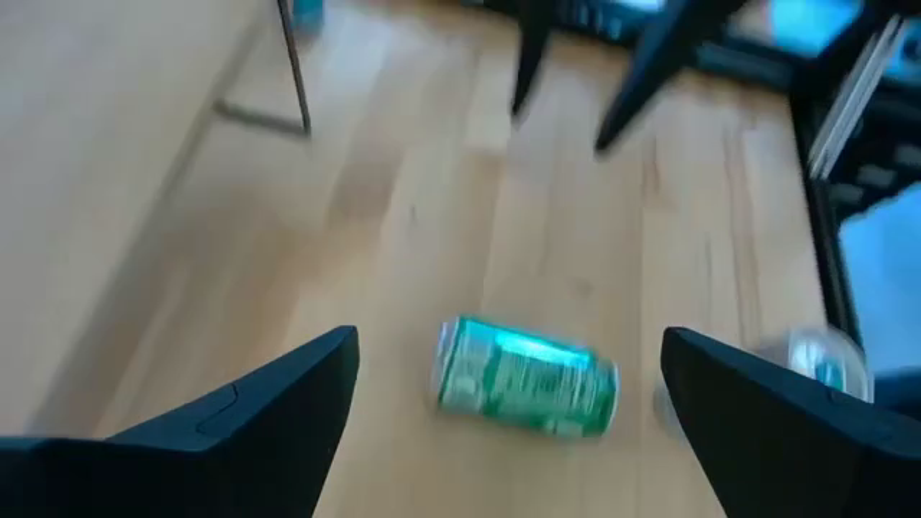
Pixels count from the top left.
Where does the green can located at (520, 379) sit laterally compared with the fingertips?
2.4 cm right
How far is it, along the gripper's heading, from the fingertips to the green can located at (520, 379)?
about 15.6 cm
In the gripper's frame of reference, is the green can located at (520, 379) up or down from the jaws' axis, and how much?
11.4 cm down
